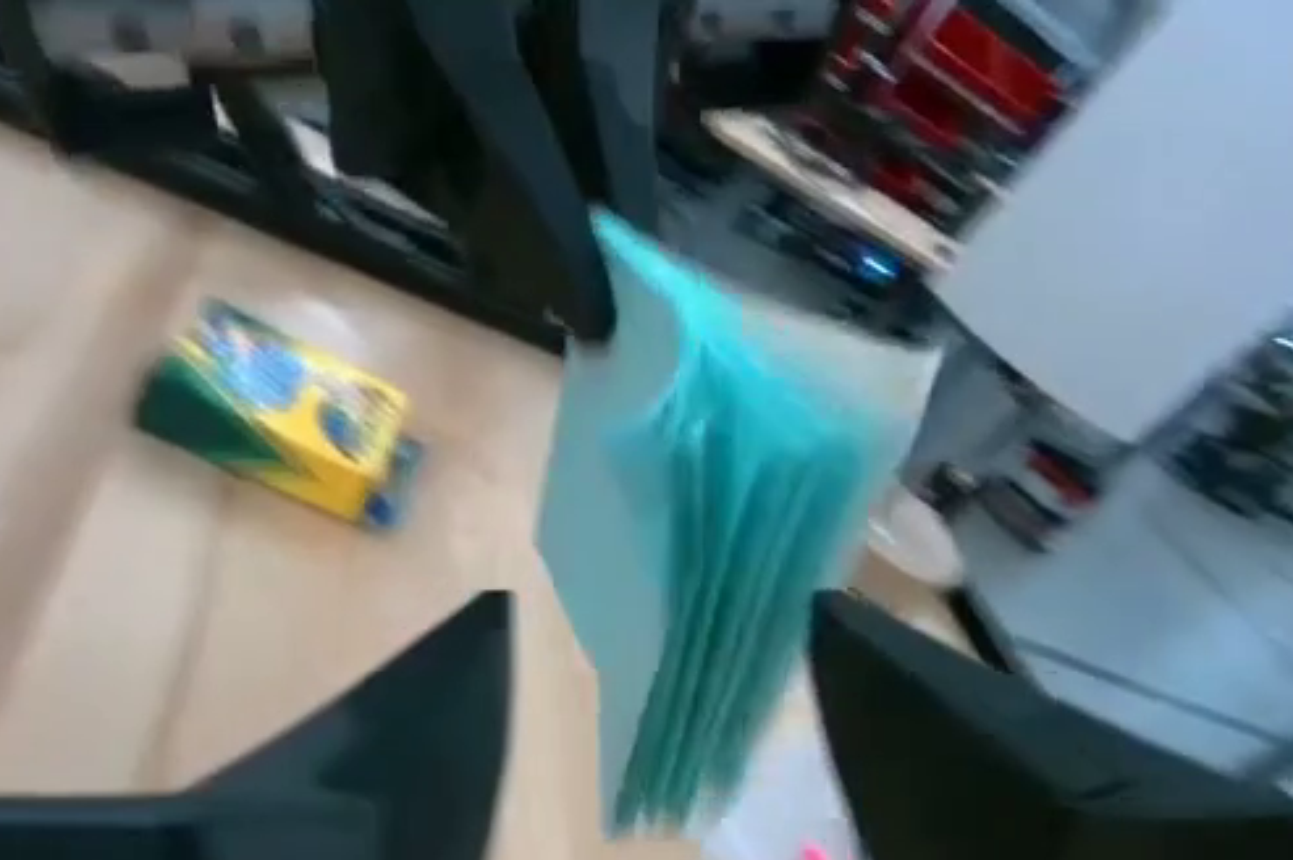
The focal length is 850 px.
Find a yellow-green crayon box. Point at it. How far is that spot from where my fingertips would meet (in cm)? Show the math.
Where the fingertips would meet: at (661, 621), depth ≈ 10.9 cm
Yellow-green crayon box: at (255, 402), depth ≈ 34.1 cm
Ahead = object depth − fingertip depth = 34.1 − 10.9 = 23.2 cm
Right of the fingertips ≈ -14.0 cm
Down from the fingertips ≈ -4.9 cm
Straight-line distance = √(ahead² + right² + down²) = √(23.2² + (-14.0)² + (-4.9)²) = 27.5 cm
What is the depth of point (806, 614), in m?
0.117
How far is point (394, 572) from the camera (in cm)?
35.4
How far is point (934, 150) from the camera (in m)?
3.610
